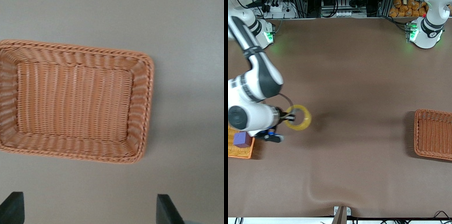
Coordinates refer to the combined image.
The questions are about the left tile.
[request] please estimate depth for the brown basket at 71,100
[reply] 0.546 meters.
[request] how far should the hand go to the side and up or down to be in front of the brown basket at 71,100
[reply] 0.070 meters to the left; 0.077 meters up.
